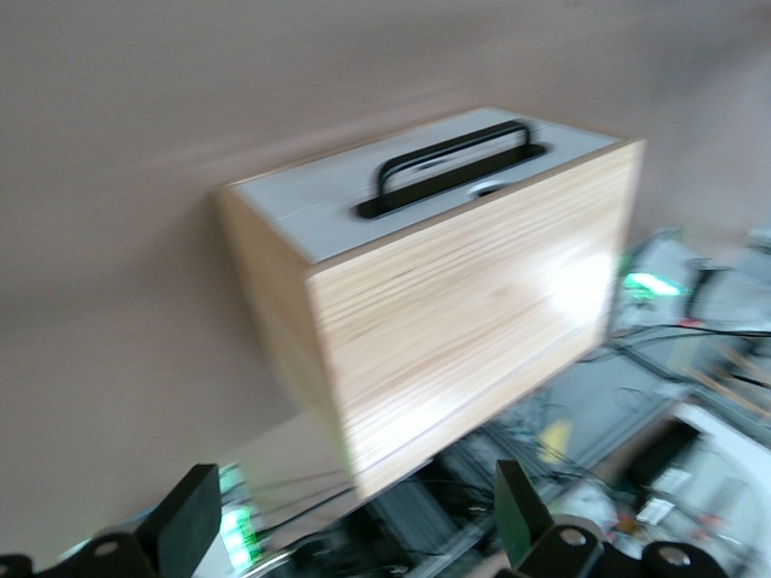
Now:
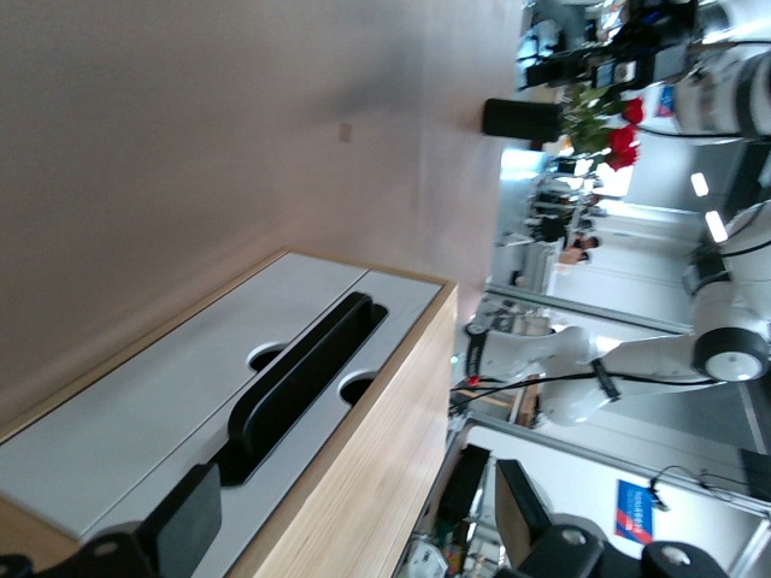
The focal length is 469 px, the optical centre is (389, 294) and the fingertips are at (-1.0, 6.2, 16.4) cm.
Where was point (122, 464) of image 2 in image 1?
[311, 197]
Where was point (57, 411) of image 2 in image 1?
[289, 169]
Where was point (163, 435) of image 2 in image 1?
[339, 189]
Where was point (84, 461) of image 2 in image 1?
[293, 192]
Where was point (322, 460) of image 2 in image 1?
[431, 220]
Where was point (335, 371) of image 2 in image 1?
[476, 177]
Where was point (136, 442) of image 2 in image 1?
[323, 190]
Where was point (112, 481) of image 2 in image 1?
[302, 203]
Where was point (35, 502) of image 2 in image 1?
[262, 202]
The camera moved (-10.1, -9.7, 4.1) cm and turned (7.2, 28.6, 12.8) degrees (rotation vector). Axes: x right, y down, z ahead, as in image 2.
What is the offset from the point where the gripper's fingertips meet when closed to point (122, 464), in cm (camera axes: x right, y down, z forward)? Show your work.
Match in image 1: (311, 197)
Lens distortion: small
Corrected for the turn = (311, 197) rotated by (-7.2, -28.6, -12.8) degrees = (8, 296)
Parallax in y = 296 - 464 = -168 px
Pixels from centre = 296 - 294 = 2 px
Depth = (focal length * move down - pixels from centre * move ahead) / parallax = (469 * (-9.7) - 2 * 4.1) / (-168) = (-4549.3 - 8.2) / (-168) = -4557.5 / (-168) = 27.1 cm
Right of the camera: about -15.6 cm
Down from the camera: about 10.0 cm
From the fingertips = (right, down, depth) - fingertips = (-15.6, 10.0, 27.1) - (-1.0, 6.2, 16.4) = (-14.6, 3.8, 10.7) cm
Is that point where the fingertips would close? no
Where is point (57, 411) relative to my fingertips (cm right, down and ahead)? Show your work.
Match in image 1: (289, 169)
Lens distortion: small
Corrected for the turn = (289, 169) rotated by (-7.2, -28.6, -12.8) degrees = (-33, 267)
Parallax in y = 267 - 411 = -144 px
Pixels from centre = 267 - 294 = -27 px
Depth = (focal length * move down - pixels from centre * move ahead) / parallax = (469 * (-9.7) - (-27) * 4.1) / (-144) = (-4549.3 - (-110.7)) / (-144) = -4438.6 / (-144) = 30.8 cm
Right of the camera: about -22.1 cm
Down from the camera: about 7.8 cm
From the fingertips = (right, down, depth) - fingertips = (-22.1, 7.8, 30.8) - (-1.0, 6.2, 16.4) = (-21.1, 1.6, 14.4) cm
Is that point where the fingertips would close? no
